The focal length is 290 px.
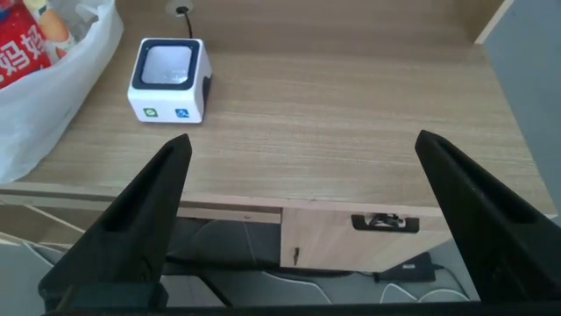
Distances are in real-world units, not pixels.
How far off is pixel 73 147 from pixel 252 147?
24.5 centimetres

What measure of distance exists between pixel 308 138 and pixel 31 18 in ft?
1.32

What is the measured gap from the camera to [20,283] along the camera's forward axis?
2.995ft

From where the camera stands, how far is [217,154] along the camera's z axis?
0.39 metres

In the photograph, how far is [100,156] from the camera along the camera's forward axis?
1.244 ft

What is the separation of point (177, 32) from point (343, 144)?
355mm

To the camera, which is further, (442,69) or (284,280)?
(284,280)

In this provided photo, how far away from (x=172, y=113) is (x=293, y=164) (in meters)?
0.18

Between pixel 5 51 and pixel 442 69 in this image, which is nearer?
pixel 5 51

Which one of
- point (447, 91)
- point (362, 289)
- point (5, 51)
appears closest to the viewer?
point (5, 51)

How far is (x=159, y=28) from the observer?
1.672 ft

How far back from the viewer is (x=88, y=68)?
0.42 m

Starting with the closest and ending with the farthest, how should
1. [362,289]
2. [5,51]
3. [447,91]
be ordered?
[5,51], [447,91], [362,289]

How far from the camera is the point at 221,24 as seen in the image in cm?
52.1

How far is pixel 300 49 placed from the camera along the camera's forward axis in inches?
19.47

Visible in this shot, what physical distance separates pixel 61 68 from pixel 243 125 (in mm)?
248

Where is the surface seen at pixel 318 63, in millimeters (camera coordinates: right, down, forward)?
(63, -159, 480)

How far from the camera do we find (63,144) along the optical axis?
0.39m

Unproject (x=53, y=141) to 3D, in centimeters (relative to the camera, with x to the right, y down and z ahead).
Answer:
(-31.4, -2.3, 38.8)

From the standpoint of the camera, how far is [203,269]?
3.189ft

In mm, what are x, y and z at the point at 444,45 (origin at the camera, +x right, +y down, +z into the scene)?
(297, -204, 513)

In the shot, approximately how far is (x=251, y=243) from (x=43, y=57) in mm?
776

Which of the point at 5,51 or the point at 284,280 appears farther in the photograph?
the point at 284,280
